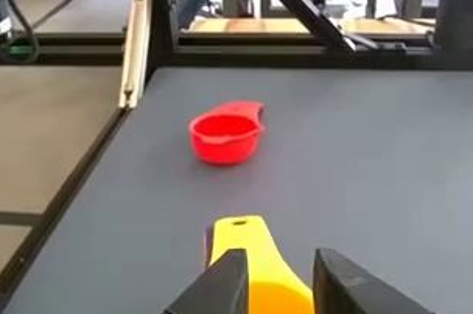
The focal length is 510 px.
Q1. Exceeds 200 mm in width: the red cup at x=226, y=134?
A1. No

